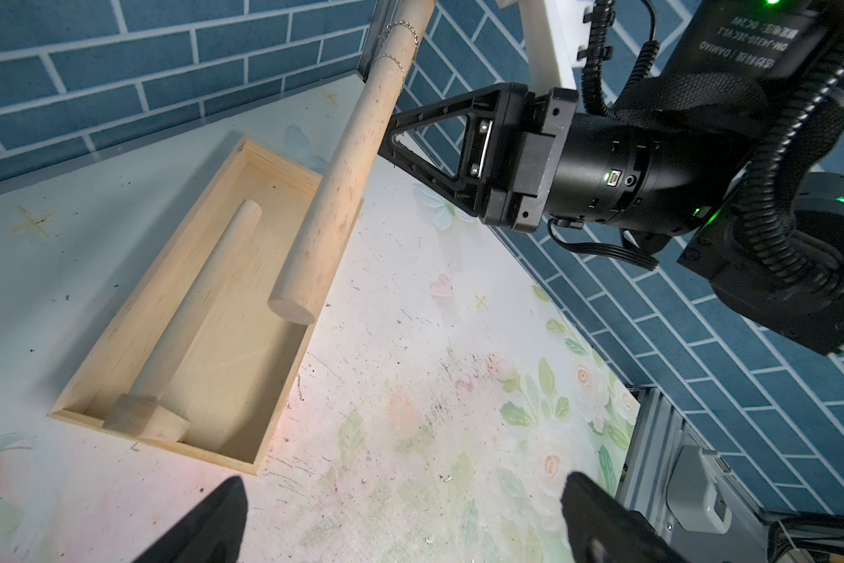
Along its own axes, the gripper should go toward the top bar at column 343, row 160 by 2.7 centimeters left and 7.3 centimeters up.
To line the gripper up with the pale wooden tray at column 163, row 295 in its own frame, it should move 22.8 centimeters left and 5.0 centimeters down.
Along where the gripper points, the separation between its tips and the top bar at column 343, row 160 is 9.0 centimeters.
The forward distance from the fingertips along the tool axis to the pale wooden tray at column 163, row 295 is 21.1 centimeters.
